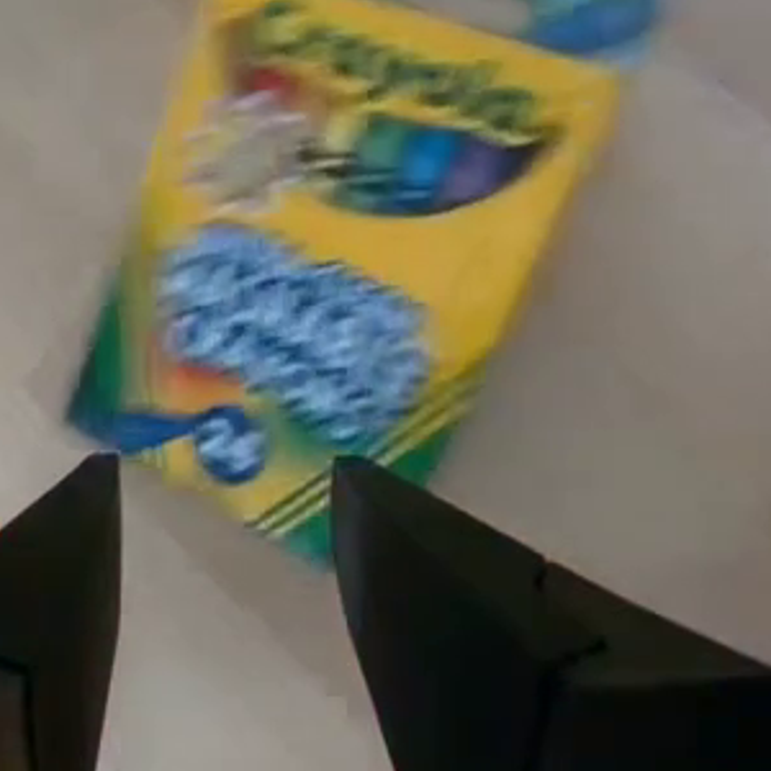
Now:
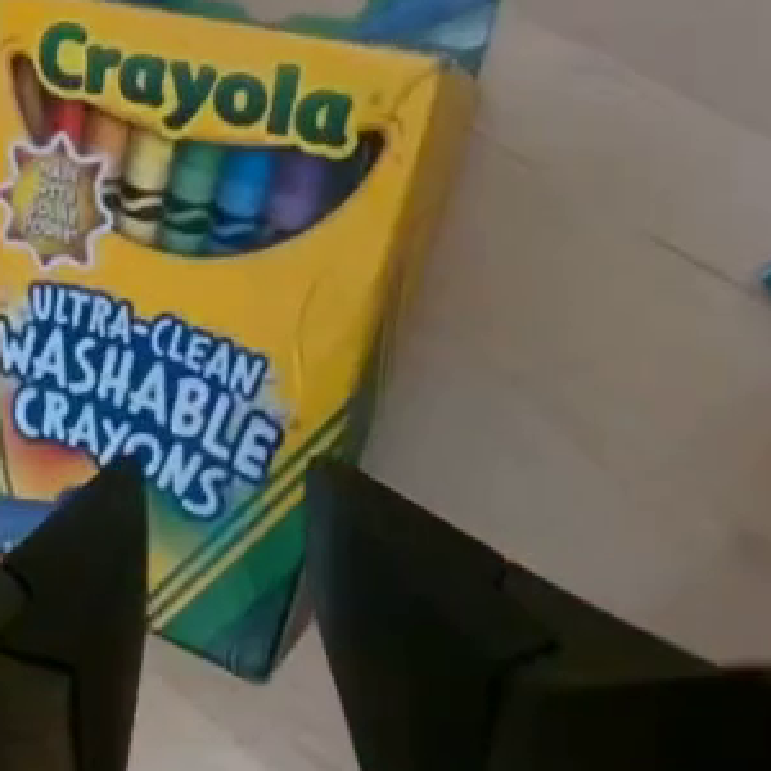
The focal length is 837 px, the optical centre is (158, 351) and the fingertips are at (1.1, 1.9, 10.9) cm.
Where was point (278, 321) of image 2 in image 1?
[439, 277]
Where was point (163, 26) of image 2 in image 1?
[374, 14]
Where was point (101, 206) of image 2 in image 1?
[292, 160]
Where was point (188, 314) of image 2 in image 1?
[358, 263]
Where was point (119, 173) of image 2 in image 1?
[314, 133]
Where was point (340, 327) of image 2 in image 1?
[491, 289]
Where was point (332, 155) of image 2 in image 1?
[510, 142]
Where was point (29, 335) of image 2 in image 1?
[198, 267]
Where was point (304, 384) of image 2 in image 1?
[453, 333]
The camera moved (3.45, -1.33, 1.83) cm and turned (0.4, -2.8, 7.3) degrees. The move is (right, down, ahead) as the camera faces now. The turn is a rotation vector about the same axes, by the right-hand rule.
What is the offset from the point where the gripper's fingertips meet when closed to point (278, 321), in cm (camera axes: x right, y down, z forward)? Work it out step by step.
In image 1: (439, 277)
Lens distortion: small
Without the rotation = (439, 277) rotated by (-0.4, 2.8, -7.3) degrees = (473, 243)
Shift in x = 473 − 278 = 195 px
Pixels from centre = 473 − 158 = 315 px
Depth = (focal length × move right − pixels from centre × move ahead) ÷ shift = (837 × 3.45 − 315 × 1.83) ÷ 195 = (2887.65 − 576.45) ÷ 195 = 2311.2 ÷ 195 = 11.9 cm
Right of the camera = (x − centre x) × depth ÷ focal length = (278 − 158) × 11.9 ÷ 837 = 1.7 cm
Down from the camera = (y − centre y) × depth ÷ focal length = (321 − 351) × 11.9 ÷ 837 = -0.4 cm
From the fingertips = (right, down, depth) − fingertips = (1.7, -0.4, 11.9) − (1.1, 1.9, 10.9) = (0.6, -2.3, 1.0) cm
Between the fingers? no
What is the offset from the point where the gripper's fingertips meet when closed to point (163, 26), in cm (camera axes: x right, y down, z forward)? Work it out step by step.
In image 1: (374, 14)
Lens distortion: small
Without the rotation = (374, 14) rotated by (-0.4, 2.8, -7.3) degrees = (372, -11)
Shift in x = 372 − 163 = 209 px
Pixels from centre = 372 − 158 = 214 px
Depth = (focal length × move right − pixels from centre × move ahead) ÷ shift = (837 × 3.45 − 214 × 1.83) ÷ 209 = (2887.65 − 391.62) ÷ 209 = 2496.03 ÷ 209 = 11.9 cm
Right of the camera = (x − centre x) × depth ÷ focal length = (163 − 158) × 11.9 ÷ 837 = 0.1 cm
Down from the camera = (y − centre y) × depth ÷ focal length = (26 − 351) × 11.9 ÷ 837 = -4.6 cm
From the fingertips = (right, down, depth) − fingertips = (0.1, -4.6, 11.9) − (1.1, 1.9, 10.9) = (-1.0, -6.5, 1.0) cm
Between the fingers? no
